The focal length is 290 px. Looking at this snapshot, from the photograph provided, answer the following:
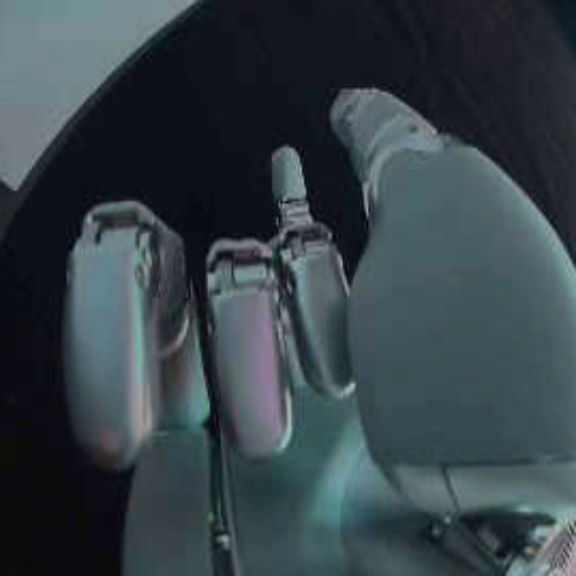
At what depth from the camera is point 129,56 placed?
0.189 m

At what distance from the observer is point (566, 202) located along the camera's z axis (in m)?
1.002

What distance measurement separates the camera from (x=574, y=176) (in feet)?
3.481

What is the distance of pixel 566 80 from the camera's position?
1154mm

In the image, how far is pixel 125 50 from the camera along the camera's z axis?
0.583ft
